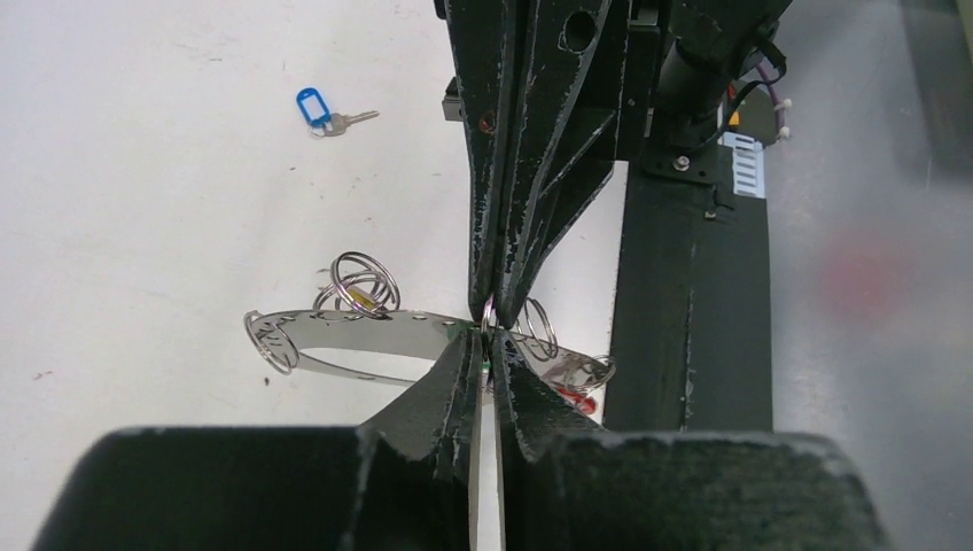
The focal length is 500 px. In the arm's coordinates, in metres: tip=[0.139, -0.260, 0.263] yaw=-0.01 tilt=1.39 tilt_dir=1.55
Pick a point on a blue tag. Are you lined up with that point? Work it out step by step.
Blue tag: at (316, 111)
Spot straight below the gripper: (475, 465)
Gap right in the image ≈ -0.156 m
Gap up in the image ≈ 0.303 m
Image right, in the arm's axes = (cos(yaw), sin(yaw)) = (cos(-0.01), sin(-0.01)) = (1.000, -0.010)
Image up, in the arm's axes = (-sin(yaw), cos(yaw)) = (0.010, 1.000)
Move = gap right · image right + gap up · image up = -0.156 · (1.000, -0.010) + 0.303 · (0.010, 1.000) = (-0.153, 0.305) m
Target = tip + move = (0.139, -0.260) + (-0.153, 0.305) = (-0.014, 0.045) m
Distance to move = √((-0.153)² + 0.305²) = 0.341 m
Lined up (within 0.02 m)? 0.341 ≥ 0.02, so no
